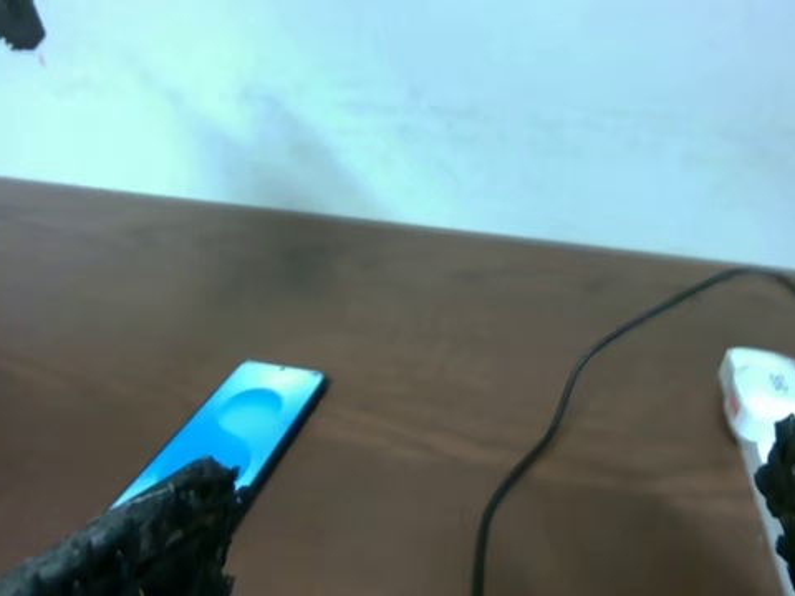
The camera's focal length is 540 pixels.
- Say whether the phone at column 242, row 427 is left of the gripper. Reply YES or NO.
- YES.
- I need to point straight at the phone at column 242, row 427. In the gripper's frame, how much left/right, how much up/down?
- 0.163 m left / 0.163 m down.
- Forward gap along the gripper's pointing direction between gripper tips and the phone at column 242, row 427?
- 0.222 m.
